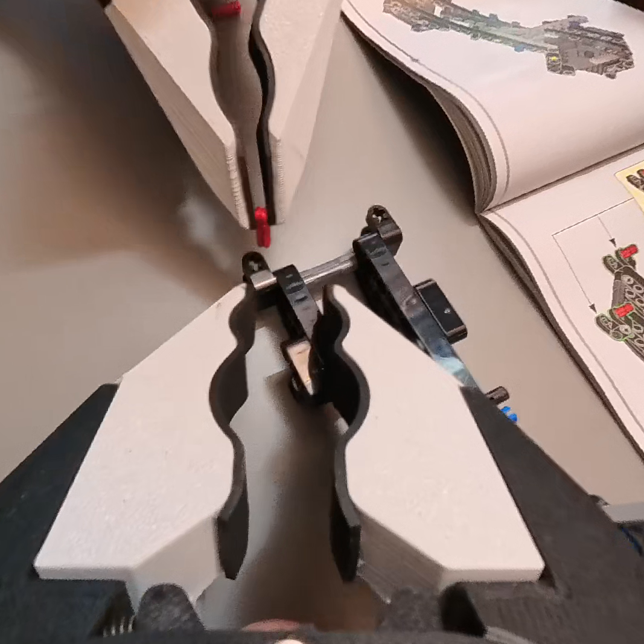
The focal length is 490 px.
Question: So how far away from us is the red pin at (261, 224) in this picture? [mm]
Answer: It's roughly 146 mm from the lens.

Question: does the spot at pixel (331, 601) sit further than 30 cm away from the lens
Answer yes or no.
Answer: no

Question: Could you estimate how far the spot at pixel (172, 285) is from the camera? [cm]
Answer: Close to 17.1 cm.

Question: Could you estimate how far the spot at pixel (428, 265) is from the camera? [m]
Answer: Close to 0.193 m.

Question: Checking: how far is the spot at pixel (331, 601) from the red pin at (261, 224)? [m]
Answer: Around 0.115 m.

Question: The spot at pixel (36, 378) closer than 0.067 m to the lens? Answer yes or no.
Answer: no

